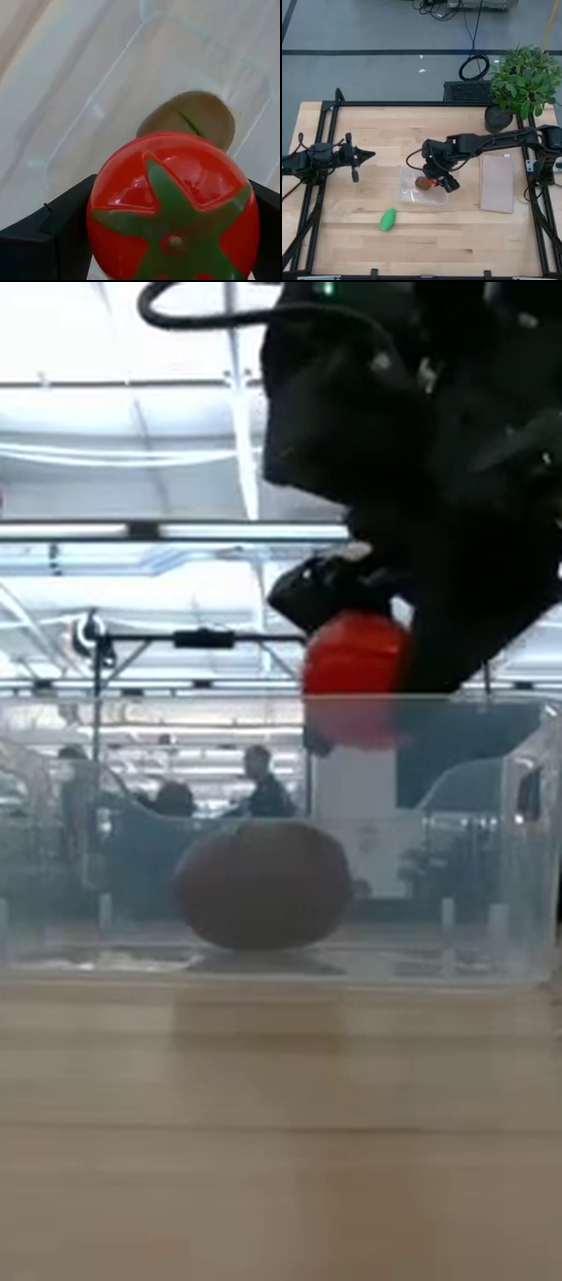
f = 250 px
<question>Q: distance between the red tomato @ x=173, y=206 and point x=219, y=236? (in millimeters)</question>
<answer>About 14 millimeters apart.</answer>
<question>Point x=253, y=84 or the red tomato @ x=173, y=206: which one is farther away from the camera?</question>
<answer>The farther one is point x=253, y=84.</answer>
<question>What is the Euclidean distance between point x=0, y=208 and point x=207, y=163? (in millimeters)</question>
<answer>They're about 181 millimeters apart.</answer>
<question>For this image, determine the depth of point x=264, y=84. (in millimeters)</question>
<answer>It's 200 millimeters away.</answer>
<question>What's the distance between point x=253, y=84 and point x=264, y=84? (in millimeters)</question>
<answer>Straight line: 9 millimeters.</answer>
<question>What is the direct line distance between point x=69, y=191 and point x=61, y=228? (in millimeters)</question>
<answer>My estimate is 23 millimeters.</answer>
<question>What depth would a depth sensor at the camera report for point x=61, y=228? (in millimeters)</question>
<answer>Around 63 millimeters.</answer>
